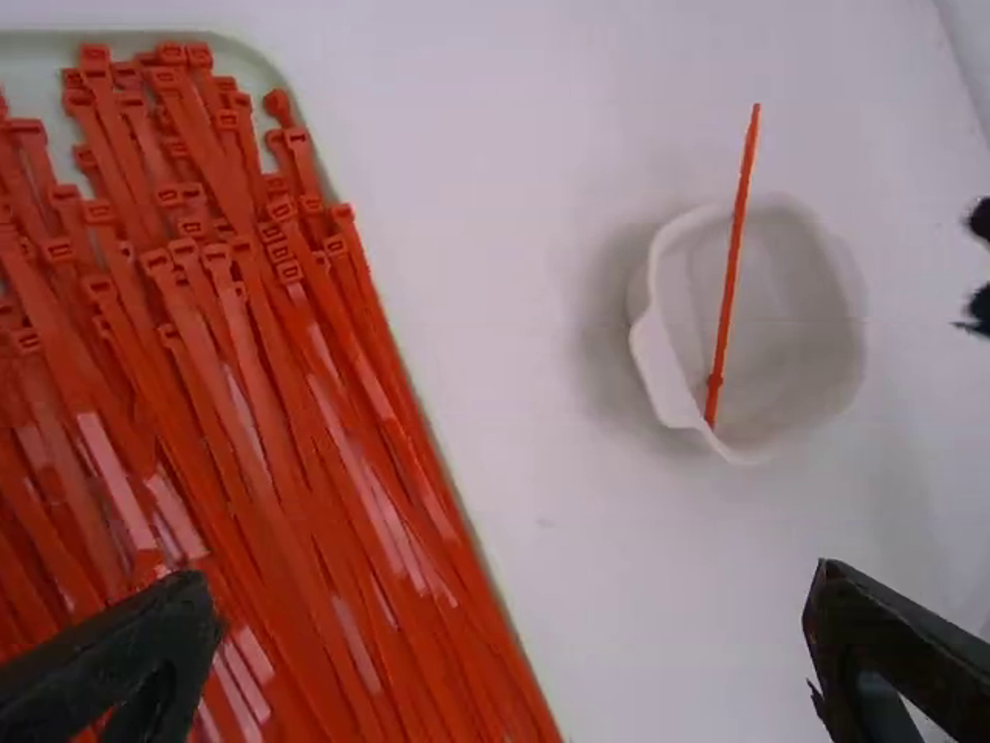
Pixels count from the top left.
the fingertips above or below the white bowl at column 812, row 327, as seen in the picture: below
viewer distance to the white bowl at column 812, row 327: 422 mm
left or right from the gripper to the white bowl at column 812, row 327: right
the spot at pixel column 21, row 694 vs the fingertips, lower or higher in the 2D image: lower
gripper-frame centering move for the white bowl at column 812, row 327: 213 mm to the right, then 82 mm down
